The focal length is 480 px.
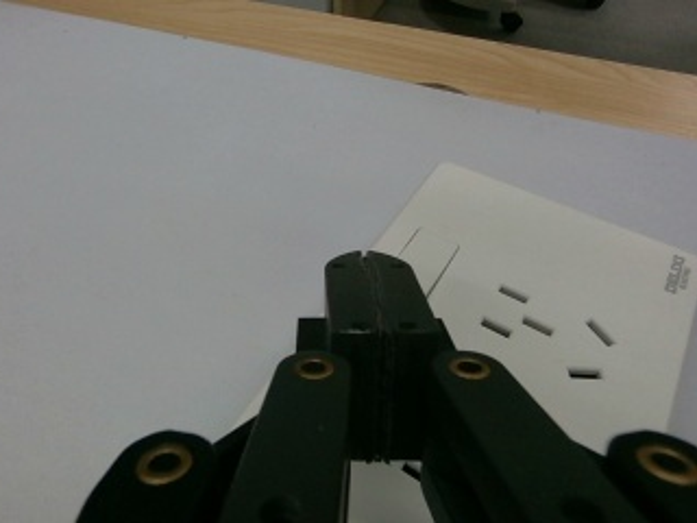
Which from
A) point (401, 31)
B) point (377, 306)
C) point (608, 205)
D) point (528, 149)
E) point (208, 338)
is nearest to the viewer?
point (377, 306)

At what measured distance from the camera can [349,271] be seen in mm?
98

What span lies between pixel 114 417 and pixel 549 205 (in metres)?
0.150

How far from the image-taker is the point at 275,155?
0.209m

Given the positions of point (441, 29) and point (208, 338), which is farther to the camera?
point (441, 29)

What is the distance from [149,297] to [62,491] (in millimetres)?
63

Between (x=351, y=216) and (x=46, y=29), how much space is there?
25.0cm

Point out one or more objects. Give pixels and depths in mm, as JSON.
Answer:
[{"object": "white power strip", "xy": [558, 327], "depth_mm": 128}]

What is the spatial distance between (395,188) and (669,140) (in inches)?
5.00

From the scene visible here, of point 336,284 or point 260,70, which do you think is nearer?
point 336,284

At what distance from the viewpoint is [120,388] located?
14.1 centimetres

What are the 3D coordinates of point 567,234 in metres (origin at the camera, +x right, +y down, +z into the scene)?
(0.067, -0.008, 0.149)

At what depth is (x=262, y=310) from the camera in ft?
0.522

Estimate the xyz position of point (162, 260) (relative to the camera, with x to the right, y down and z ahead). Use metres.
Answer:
(-0.069, 0.000, 0.172)

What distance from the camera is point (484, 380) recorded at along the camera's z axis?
0.068 meters

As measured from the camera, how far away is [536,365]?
12.2 centimetres

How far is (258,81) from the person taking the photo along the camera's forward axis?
0.808 feet

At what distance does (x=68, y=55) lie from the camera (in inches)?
10.42
